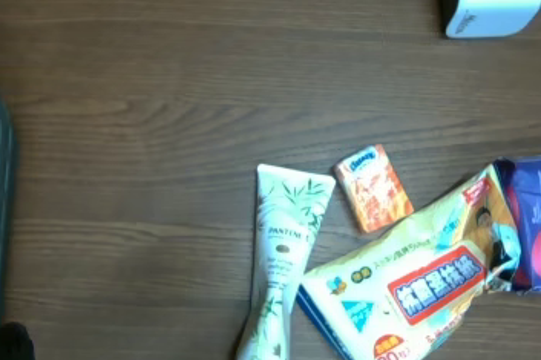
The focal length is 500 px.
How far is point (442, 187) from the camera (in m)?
0.517
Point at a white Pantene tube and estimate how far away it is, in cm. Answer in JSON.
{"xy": [291, 190], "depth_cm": 48.1}
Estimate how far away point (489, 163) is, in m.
0.526
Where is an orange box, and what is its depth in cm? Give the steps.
Location: (367, 175)
Endpoints: (355, 155), (389, 222)
Apparent size = √((389 - 355)² + (222 - 155)²) = 75 px
Actual size ≈ 7.3 cm
Depth = focal length · actual size / apparent size = 500 · 7.3 / 75 = 48.7 cm
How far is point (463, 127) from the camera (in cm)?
53.1
